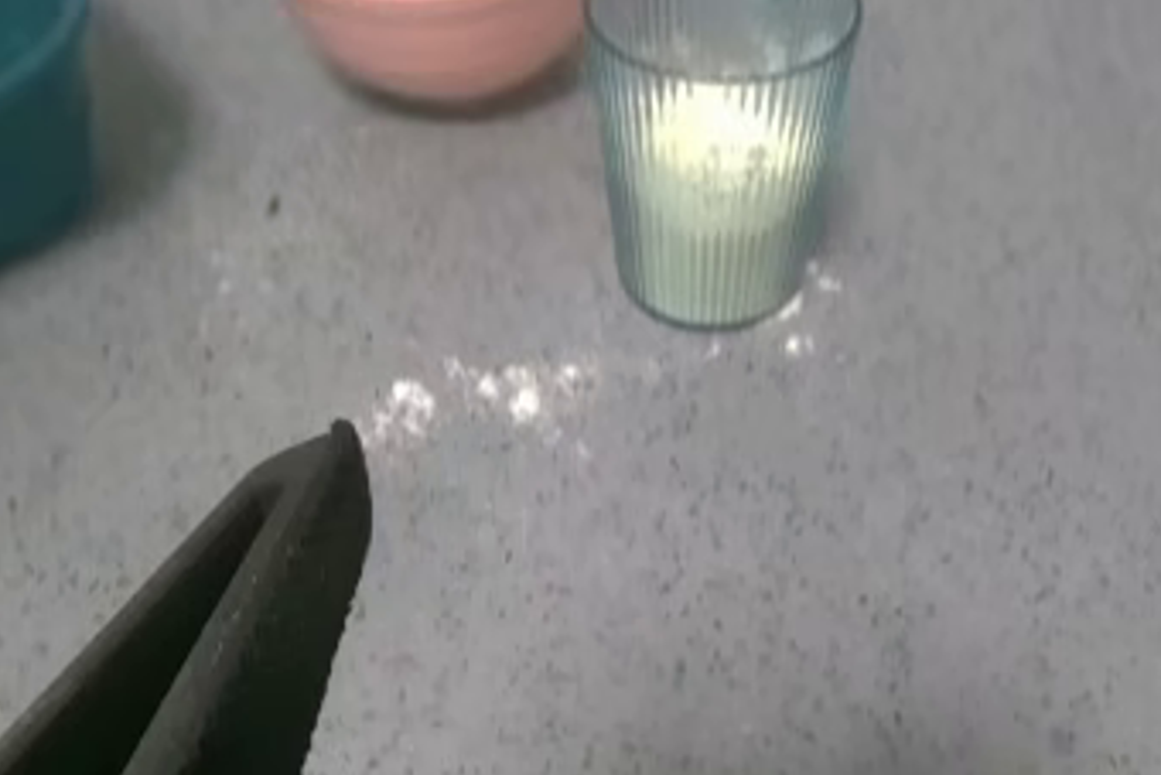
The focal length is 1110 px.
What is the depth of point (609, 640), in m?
0.34
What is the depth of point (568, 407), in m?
0.39
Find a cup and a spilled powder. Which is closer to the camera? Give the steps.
Cup: at (722, 131), depth ≈ 33.2 cm
Spilled powder: at (490, 397), depth ≈ 38.9 cm
Compare the depths: 33.2 < 38.9
Answer: cup
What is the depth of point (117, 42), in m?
0.51
